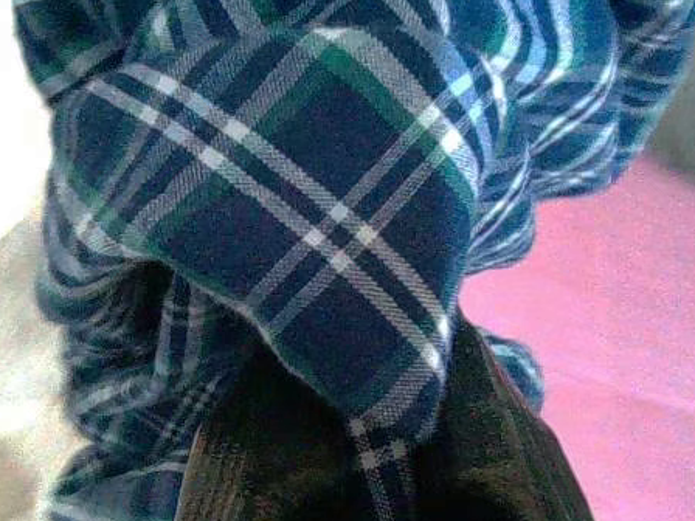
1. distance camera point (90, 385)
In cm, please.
10 centimeters
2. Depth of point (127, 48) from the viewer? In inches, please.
3 inches
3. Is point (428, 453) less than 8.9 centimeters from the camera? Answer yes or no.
yes
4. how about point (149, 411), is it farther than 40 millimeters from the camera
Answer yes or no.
yes
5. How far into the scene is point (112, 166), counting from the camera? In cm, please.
7 centimeters
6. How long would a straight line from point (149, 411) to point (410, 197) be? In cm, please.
6 centimeters
